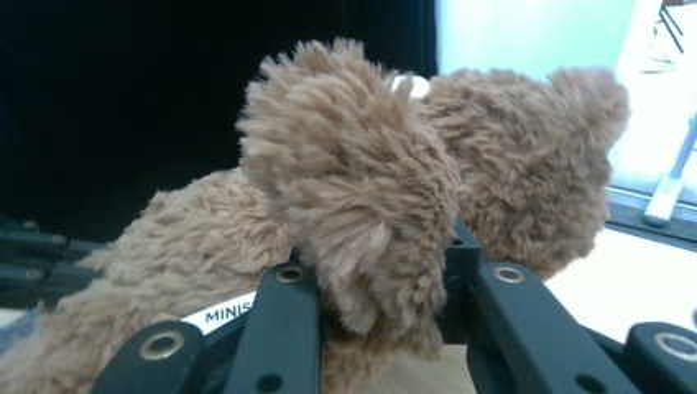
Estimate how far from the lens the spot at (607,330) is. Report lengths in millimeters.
273 mm
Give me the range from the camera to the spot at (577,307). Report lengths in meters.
0.294 m
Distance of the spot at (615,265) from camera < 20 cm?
no
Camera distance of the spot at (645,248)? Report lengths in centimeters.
34.0 cm
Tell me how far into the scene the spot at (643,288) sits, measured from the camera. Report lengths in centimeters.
30.3 cm
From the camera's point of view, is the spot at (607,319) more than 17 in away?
no
